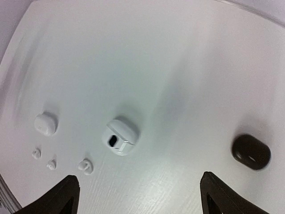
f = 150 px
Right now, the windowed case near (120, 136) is 12.8 cm from the gripper tips.
